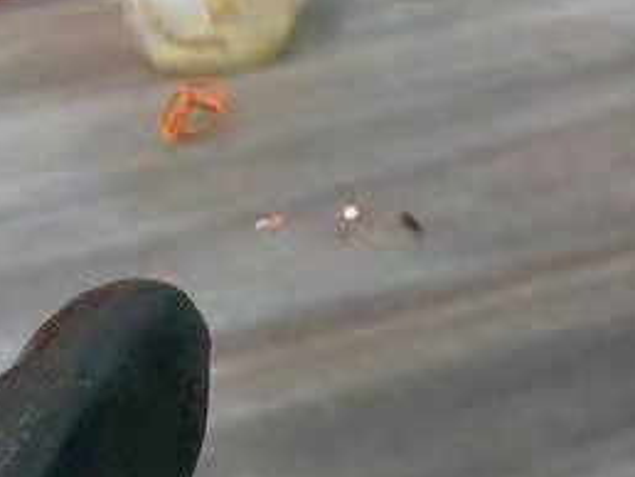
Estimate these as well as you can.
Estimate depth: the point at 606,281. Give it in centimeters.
From the viewpoint of this photo, the point at 606,281 is 20.1 centimeters away.
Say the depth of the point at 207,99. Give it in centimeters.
From the viewpoint of this photo, the point at 207,99 is 31.8 centimeters away.
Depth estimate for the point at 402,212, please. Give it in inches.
From the lens, the point at 402,212 is about 9.5 inches away.
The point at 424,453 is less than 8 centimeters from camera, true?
Nope
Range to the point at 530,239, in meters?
Measured from the camera, the point at 530,239 is 0.220 meters away.
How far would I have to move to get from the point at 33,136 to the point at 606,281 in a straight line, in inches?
As the crow flies, the point at 33,136 to the point at 606,281 is 7.5 inches.
